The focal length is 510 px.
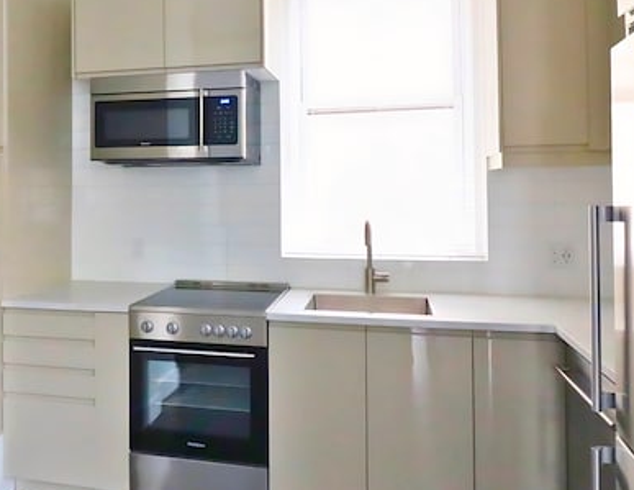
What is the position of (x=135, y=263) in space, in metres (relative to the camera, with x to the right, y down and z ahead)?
(-0.99, 0.09, 2.88)

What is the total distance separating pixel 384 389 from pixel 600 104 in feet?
4.53

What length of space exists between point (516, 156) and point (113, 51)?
1932mm

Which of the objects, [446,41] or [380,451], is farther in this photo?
[446,41]

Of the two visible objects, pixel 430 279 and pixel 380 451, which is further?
pixel 430 279

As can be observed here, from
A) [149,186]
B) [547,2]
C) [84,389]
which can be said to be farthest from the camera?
[149,186]

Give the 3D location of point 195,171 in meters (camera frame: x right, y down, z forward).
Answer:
(-0.64, -0.40, 2.76)

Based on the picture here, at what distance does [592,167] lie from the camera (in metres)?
2.27

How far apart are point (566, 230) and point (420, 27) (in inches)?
48.8

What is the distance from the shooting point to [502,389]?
189cm

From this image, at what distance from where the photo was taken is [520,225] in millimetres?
2396

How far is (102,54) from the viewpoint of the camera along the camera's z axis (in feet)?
8.12

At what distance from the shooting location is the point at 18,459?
8.05 ft

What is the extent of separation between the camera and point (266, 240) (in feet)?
8.86

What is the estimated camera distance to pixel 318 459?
6.86 ft

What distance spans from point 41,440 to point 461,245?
2.14 metres

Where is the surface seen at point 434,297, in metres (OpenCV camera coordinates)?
(0.56, 0.24, 2.38)

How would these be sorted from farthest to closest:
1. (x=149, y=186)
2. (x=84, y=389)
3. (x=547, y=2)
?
(x=149, y=186), (x=84, y=389), (x=547, y=2)

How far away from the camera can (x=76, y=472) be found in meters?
2.39

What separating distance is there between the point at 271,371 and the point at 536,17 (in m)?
1.76

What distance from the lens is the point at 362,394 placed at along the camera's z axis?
2027 millimetres

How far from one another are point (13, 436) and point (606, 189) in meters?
2.91

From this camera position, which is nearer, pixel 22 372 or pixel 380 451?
pixel 380 451
